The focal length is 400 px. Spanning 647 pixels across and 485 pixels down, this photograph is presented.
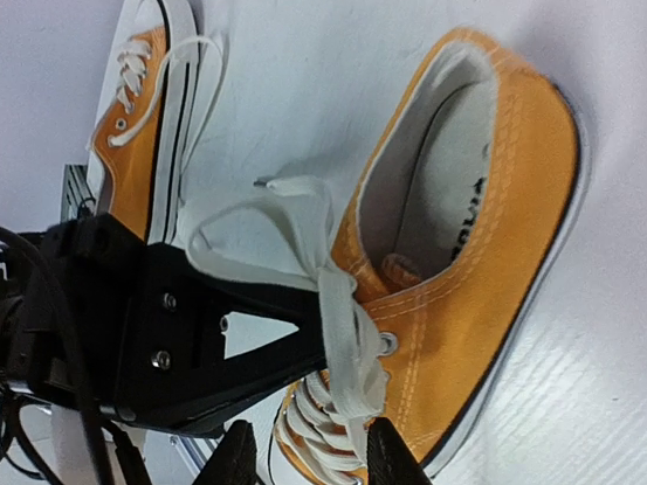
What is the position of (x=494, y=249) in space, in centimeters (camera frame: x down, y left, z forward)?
(0.2, -4.8, 10.8)

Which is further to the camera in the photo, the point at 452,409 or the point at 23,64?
the point at 23,64

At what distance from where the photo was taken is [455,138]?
140 millimetres

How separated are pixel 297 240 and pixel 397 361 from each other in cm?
11.5

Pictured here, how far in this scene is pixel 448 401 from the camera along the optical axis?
0.139 metres

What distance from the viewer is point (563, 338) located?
5.46 inches

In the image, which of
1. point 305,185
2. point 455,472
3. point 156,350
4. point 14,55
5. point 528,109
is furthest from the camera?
point 14,55

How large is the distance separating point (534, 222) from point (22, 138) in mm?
667

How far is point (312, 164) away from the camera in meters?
0.225

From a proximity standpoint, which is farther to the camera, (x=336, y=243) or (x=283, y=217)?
(x=283, y=217)

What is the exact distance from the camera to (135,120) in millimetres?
303

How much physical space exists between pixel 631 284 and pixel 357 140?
14.5 cm

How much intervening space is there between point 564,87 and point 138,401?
18.9cm

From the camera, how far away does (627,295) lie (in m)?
0.120

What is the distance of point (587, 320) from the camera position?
13.1 cm

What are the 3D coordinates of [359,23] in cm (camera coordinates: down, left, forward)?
(-11.7, -2.0, 19.3)

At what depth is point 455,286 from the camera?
0.118 metres

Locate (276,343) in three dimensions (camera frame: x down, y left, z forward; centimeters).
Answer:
(3.2, 1.5, 12.4)

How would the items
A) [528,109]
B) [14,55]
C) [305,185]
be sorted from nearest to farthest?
[528,109] → [305,185] → [14,55]

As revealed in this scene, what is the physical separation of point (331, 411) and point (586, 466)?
11.5 centimetres

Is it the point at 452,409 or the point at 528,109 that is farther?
the point at 452,409

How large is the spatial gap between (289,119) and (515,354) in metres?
0.179

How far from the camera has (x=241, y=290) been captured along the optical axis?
135 mm
